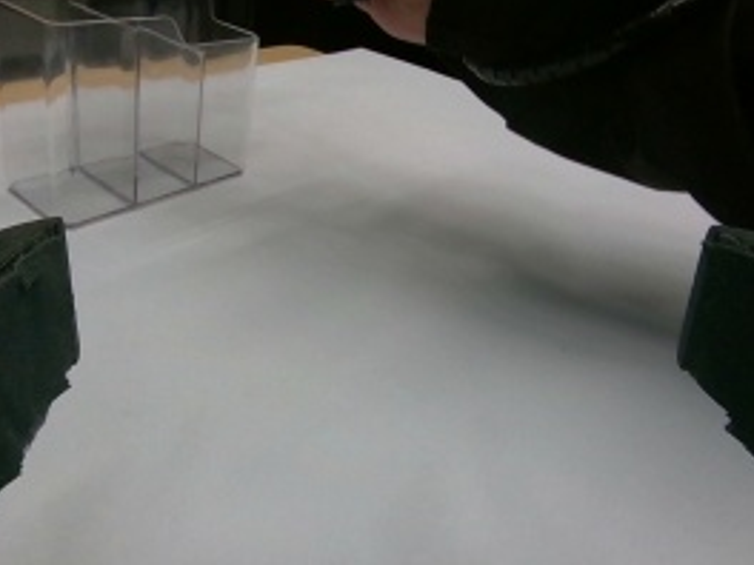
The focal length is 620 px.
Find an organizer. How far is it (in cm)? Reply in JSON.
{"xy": [124, 69], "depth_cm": 29.4}
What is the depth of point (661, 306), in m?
0.331
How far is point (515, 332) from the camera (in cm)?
29.1
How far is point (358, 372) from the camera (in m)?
0.252
